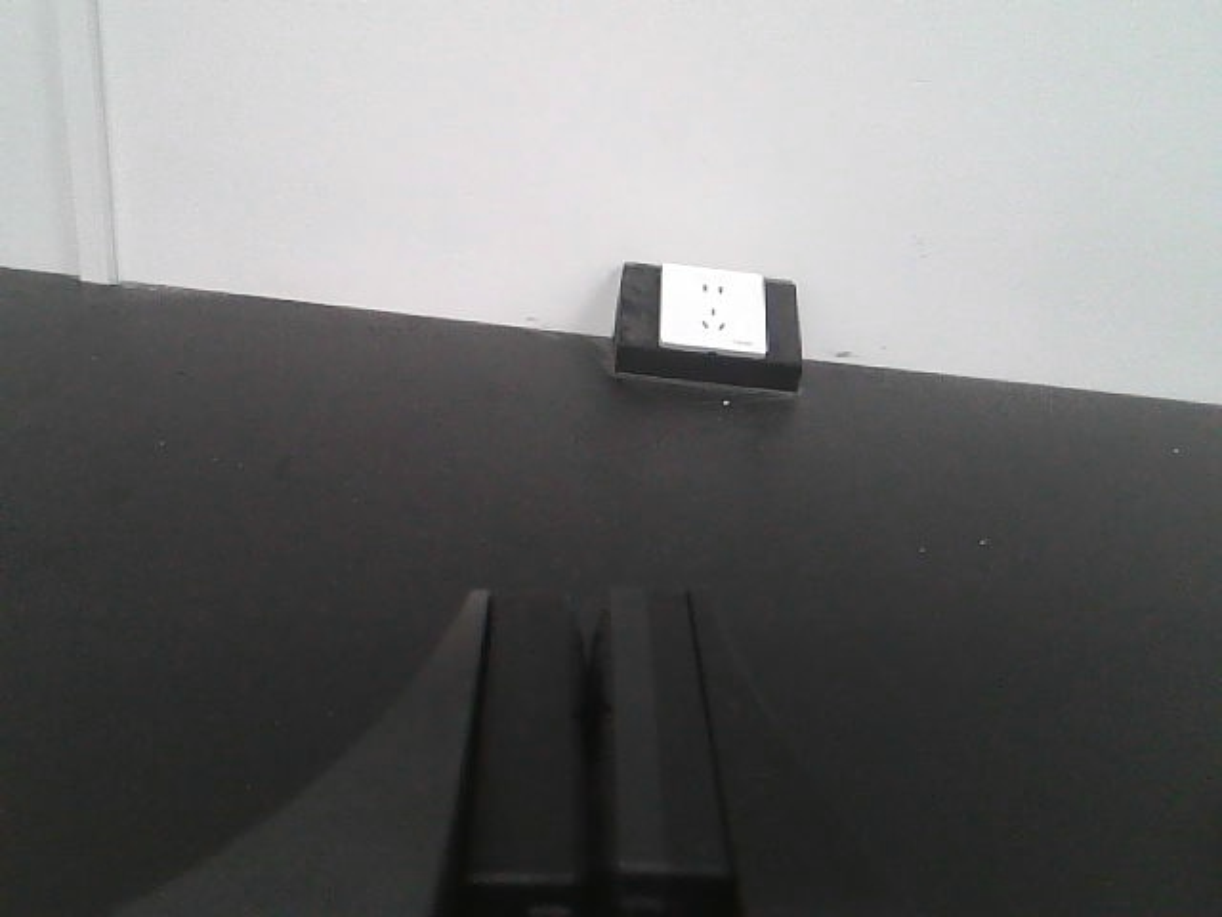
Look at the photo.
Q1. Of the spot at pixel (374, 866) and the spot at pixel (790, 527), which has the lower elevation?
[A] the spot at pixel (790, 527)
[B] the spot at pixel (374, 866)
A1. [A] the spot at pixel (790, 527)

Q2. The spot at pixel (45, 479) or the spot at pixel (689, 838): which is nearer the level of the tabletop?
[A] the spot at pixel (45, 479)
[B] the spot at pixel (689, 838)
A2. [A] the spot at pixel (45, 479)

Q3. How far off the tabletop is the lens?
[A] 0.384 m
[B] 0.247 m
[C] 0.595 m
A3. [B] 0.247 m

